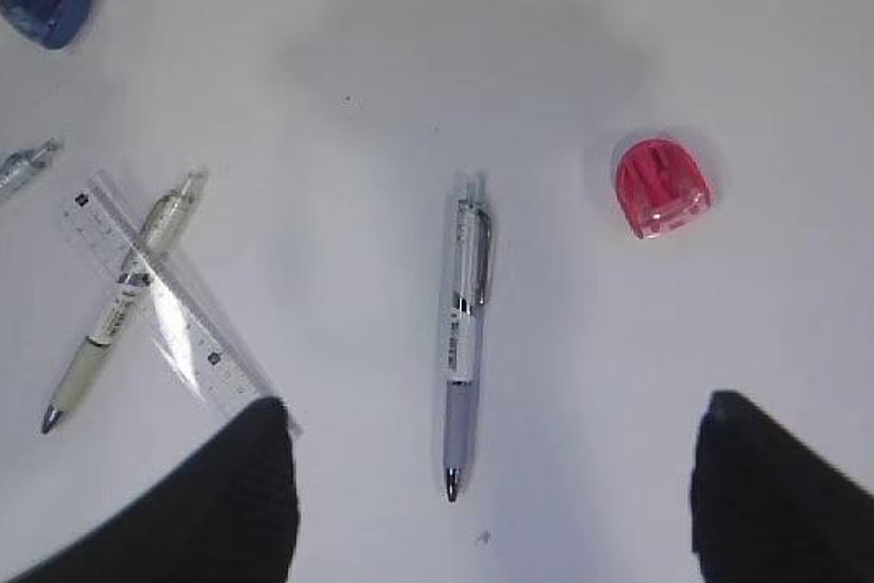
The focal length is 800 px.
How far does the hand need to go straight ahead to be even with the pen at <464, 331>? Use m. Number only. 0.222
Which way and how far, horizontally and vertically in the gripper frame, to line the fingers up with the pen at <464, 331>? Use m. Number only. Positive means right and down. [-0.007, 0.115]
